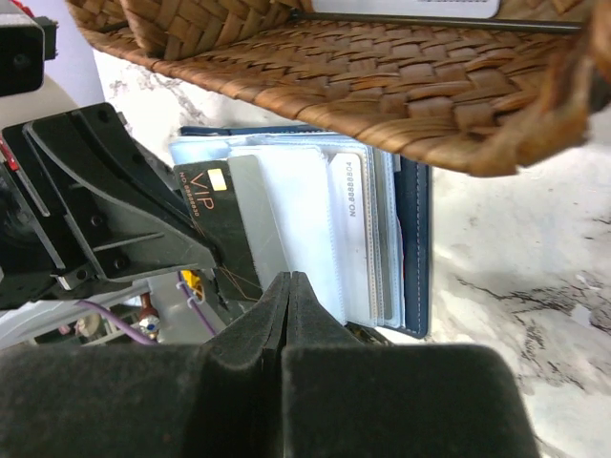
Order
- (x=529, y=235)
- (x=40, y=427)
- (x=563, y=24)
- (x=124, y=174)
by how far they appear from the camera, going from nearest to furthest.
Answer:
(x=40, y=427) < (x=563, y=24) < (x=529, y=235) < (x=124, y=174)

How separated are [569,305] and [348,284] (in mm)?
91

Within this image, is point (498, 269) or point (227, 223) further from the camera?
point (227, 223)

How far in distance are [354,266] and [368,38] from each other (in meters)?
0.097

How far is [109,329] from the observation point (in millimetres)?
2719

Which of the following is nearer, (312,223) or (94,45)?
(312,223)

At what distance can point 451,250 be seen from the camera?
0.153m

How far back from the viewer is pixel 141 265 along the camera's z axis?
0.752ft

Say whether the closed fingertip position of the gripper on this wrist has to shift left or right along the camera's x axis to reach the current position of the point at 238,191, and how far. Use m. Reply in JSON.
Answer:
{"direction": "left", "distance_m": 0.028}

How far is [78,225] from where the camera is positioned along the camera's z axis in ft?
0.704

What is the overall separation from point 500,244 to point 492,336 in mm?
41

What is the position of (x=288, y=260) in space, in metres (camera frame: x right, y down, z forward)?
(-0.010, 0.015, 0.193)

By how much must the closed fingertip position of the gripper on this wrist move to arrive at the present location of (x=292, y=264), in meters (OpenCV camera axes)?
(-0.002, -0.002, 0.044)

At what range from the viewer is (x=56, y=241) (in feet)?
0.720

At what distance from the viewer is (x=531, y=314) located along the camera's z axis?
134 mm

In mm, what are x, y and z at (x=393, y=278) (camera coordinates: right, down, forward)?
(39, 22, 171)

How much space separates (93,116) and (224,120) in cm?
8.6

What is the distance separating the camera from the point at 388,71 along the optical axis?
0.307 ft

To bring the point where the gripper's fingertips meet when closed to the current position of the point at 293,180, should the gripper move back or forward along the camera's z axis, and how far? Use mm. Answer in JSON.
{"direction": "forward", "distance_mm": 22}

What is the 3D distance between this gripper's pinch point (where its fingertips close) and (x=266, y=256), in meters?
0.051

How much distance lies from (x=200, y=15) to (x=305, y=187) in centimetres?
8.0

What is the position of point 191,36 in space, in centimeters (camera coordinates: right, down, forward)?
(-4.6, -7.7, 14.7)

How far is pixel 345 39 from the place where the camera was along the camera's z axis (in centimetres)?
13.1

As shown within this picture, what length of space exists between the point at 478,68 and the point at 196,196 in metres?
0.149

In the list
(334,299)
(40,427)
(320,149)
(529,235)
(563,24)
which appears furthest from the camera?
(334,299)

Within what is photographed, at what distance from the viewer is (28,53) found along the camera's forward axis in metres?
0.202

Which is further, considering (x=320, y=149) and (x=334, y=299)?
(x=334, y=299)
